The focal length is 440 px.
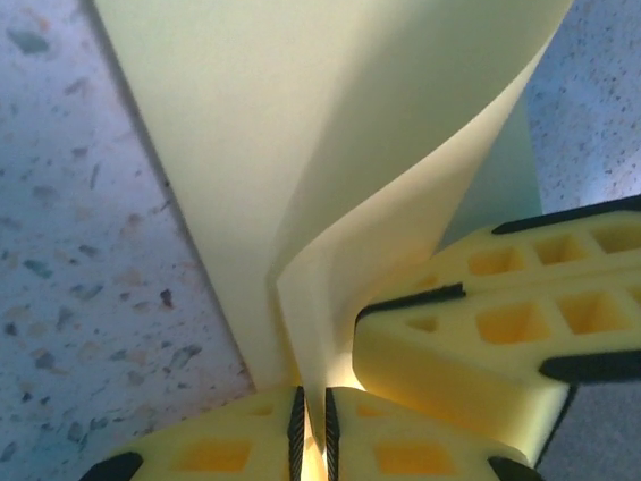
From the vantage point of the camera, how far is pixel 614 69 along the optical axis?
15.4cm

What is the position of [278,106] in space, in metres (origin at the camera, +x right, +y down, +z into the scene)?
(-0.007, -0.024, 0.078)

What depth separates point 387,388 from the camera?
0.280ft

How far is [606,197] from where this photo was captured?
0.571 feet

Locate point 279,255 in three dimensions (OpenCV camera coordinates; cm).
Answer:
(-0.8, 0.3, 8.5)

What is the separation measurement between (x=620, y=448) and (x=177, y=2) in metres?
0.090

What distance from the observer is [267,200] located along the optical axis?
0.267 feet

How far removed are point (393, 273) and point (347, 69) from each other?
44mm

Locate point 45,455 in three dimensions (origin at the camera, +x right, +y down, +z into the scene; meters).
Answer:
(-0.044, 0.035, 0.069)

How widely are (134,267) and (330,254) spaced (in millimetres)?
37

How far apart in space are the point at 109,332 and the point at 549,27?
120mm

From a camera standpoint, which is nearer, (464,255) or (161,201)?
(161,201)

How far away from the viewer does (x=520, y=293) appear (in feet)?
0.262

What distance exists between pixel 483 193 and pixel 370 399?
2.48 inches

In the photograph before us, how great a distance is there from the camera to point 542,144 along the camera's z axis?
0.137m

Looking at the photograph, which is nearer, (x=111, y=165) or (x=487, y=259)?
(x=111, y=165)

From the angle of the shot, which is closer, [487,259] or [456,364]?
[456,364]

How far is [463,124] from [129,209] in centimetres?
7.5

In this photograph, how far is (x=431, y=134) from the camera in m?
0.098

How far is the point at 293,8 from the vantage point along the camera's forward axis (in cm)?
7.5

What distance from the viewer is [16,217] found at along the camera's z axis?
60 mm
